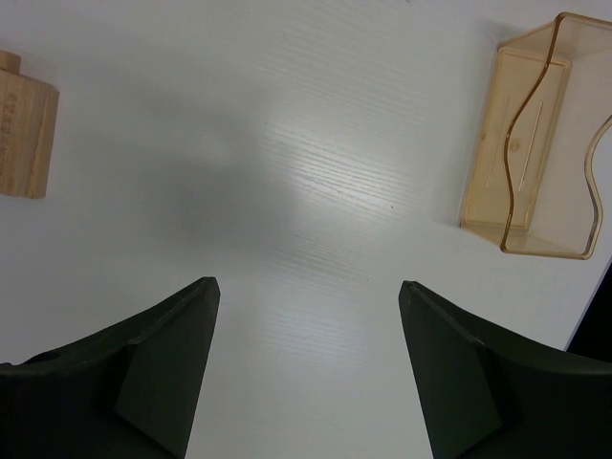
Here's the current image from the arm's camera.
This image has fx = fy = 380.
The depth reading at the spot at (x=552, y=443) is 5.9 centimeters.
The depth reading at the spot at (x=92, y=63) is 25.2 centimeters.
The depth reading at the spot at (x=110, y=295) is 29.0 centimeters.
